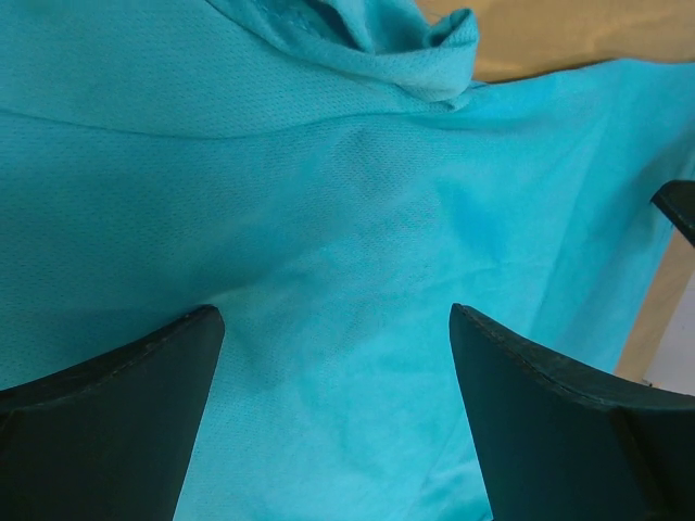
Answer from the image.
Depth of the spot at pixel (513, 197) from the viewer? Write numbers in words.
twenty-three centimetres
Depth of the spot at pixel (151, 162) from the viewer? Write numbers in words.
twelve centimetres
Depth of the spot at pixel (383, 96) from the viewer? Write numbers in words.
fifteen centimetres
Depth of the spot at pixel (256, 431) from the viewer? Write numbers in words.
eighteen centimetres
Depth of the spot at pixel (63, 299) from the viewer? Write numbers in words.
twelve centimetres
